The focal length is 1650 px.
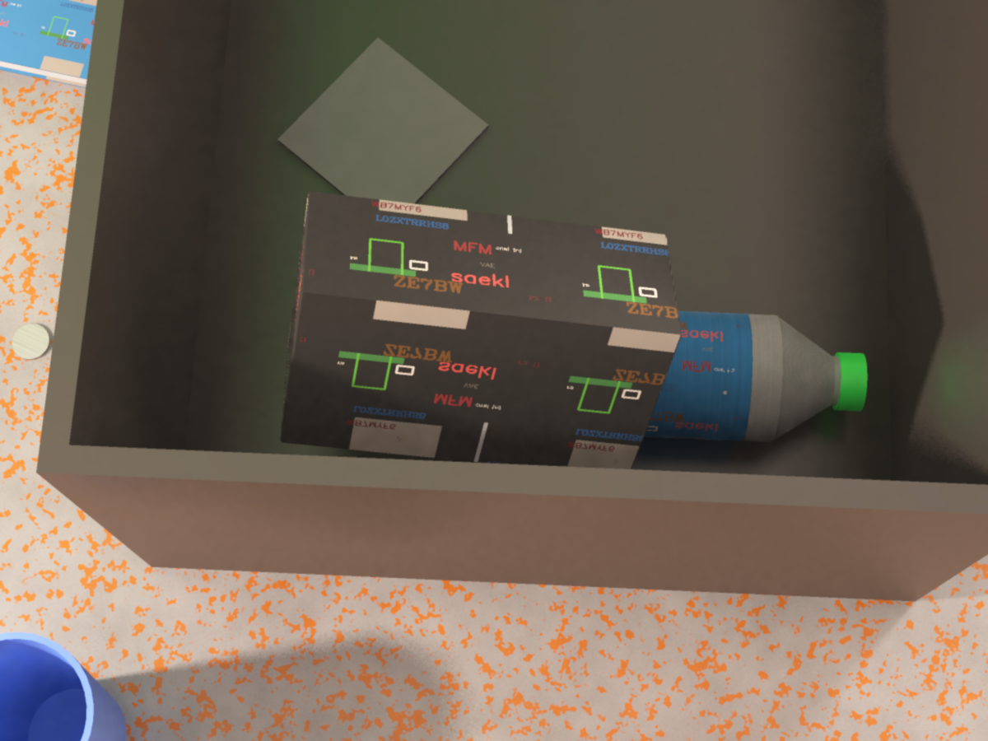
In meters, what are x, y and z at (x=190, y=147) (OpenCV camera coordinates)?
(-0.159, -0.117, 0.866)

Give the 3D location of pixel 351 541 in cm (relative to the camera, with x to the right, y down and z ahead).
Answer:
(-6.6, 8.0, 77.0)

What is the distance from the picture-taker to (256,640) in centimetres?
85.7

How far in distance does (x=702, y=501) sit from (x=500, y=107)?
359 millimetres

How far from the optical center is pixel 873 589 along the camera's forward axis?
831 mm

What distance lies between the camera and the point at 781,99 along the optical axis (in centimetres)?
93.9

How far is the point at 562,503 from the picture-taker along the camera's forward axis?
26.27 inches

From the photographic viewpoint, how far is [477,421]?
0.749 m

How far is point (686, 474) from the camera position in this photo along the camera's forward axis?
65.5cm

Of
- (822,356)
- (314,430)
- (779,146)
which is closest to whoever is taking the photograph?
(314,430)

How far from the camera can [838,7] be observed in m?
0.955

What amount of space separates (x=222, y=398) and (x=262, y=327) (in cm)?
4.5

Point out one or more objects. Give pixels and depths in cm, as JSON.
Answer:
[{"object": "tile", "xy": [383, 129], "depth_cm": 93.2}, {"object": "coin", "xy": [30, 342], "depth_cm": 90.3}]

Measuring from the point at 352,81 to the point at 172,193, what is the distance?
0.158 m

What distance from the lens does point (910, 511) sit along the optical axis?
65.2 centimetres

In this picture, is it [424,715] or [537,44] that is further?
[537,44]

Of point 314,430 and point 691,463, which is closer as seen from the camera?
point 314,430

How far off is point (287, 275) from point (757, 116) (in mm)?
280
